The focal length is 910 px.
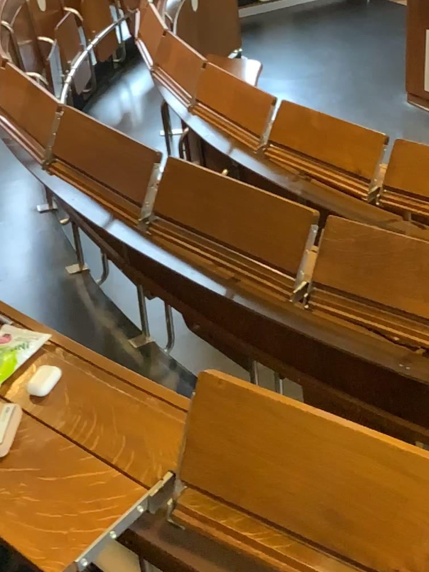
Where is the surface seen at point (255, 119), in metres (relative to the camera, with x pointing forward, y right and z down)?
(3.41, 0.16, -0.63)

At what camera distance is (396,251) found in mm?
1944

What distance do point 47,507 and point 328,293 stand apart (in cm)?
94

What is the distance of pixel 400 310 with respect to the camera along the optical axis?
1.96 meters

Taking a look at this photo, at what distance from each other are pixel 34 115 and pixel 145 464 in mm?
1929

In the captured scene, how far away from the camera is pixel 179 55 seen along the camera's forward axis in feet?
13.2

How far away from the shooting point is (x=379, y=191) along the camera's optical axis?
2.91 m

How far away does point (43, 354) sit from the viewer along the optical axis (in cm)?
161

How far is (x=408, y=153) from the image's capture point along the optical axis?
110 inches

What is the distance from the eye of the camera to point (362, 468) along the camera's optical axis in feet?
3.68

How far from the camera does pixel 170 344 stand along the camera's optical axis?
3.41 metres

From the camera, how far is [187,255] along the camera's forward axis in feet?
8.05

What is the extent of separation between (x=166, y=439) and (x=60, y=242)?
2.78m

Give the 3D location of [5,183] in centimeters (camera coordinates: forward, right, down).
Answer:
(469, -107, -53)

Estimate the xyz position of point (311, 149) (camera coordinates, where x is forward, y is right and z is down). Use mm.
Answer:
(3130, 337, -476)
